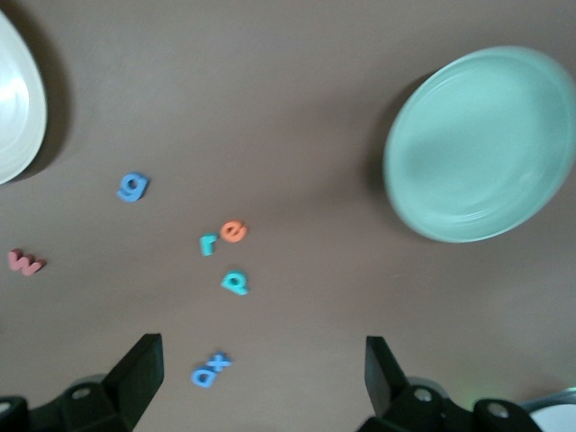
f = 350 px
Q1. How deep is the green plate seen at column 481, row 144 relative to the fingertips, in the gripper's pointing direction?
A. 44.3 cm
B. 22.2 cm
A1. B

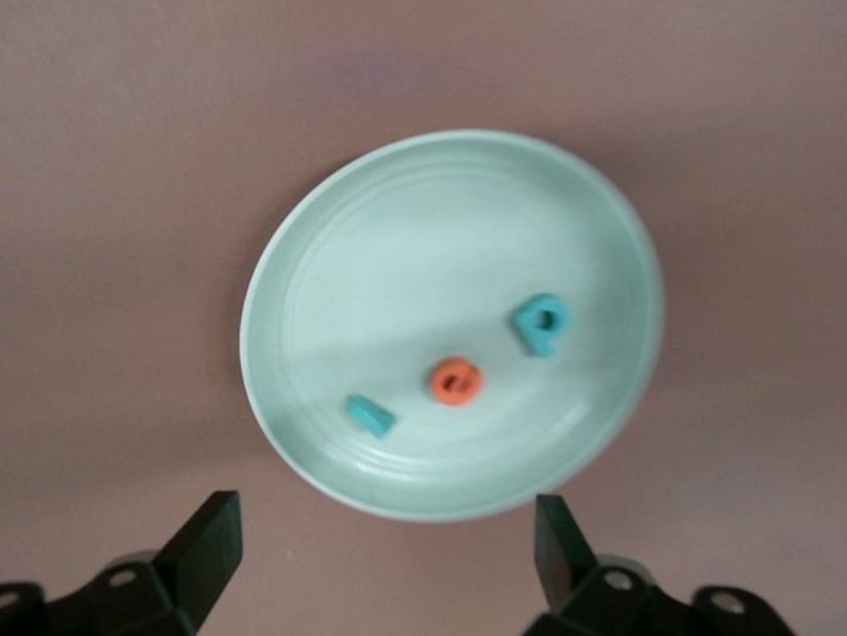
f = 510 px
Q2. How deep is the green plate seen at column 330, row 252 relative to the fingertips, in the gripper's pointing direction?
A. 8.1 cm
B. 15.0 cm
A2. A

